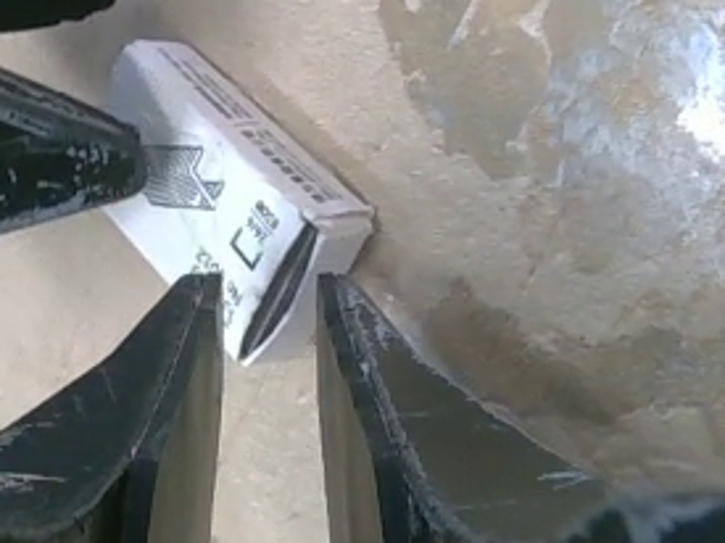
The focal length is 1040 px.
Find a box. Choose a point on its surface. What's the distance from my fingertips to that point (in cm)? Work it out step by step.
Where the fingertips would meet: pixel (264, 296), depth ≈ 14.9 cm
Box: pixel (238, 201), depth ≈ 16.8 cm
Forward = object depth − fingertip depth = 16.8 − 14.9 = 1.9 cm
Right of the fingertips ≈ -0.4 cm
Down from the fingertips ≈ -1.3 cm
Total distance = √(forward² + right² + down²) = √(1.9² + (-0.4)² + (-1.3)²) = 2.3 cm
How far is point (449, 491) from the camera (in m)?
0.07
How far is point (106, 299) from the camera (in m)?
0.23
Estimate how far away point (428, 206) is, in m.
0.16
